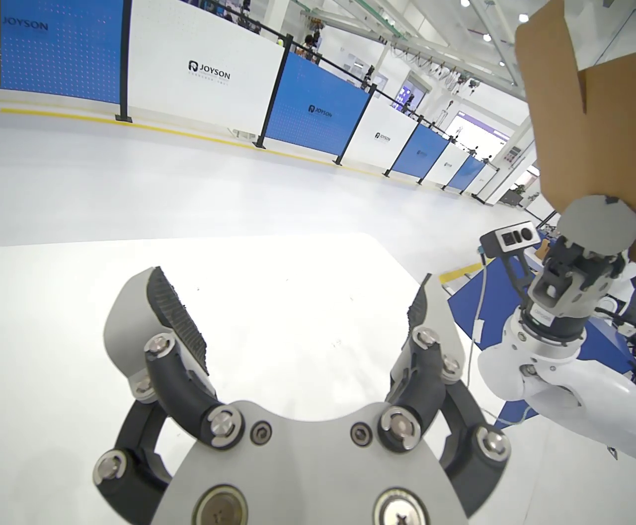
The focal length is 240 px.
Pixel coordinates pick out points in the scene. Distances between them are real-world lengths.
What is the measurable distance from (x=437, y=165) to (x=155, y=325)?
19.345 feet

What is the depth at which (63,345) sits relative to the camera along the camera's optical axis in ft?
0.862

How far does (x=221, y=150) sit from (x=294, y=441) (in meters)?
2.909

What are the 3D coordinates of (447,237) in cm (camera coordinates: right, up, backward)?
(200.7, 46.1, -340.8)

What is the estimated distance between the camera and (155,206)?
1.504 meters

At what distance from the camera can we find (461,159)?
502.5 centimetres

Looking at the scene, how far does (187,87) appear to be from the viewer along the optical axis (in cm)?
216.6

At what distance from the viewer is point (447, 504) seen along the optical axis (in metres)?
0.045

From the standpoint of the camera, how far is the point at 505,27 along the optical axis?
3913 mm

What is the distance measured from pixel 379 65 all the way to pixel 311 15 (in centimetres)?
180.1

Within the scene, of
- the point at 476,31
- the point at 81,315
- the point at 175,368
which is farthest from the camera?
the point at 476,31

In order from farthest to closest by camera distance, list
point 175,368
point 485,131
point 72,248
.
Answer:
point 485,131
point 72,248
point 175,368

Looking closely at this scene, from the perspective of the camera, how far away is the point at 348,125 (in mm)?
3388

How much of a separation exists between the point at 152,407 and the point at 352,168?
173.26 inches

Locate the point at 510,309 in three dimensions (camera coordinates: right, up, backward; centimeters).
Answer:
(83.9, -17.0, -95.6)

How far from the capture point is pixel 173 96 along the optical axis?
216.4cm

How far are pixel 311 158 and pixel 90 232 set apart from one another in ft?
9.861

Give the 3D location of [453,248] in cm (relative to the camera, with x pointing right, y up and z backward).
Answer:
(195.4, 28.2, -317.8)

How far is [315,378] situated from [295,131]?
11.201ft

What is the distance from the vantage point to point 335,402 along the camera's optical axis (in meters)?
0.362

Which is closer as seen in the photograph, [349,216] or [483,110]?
[349,216]

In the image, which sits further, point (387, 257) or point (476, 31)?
point (476, 31)

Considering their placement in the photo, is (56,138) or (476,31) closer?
(56,138)
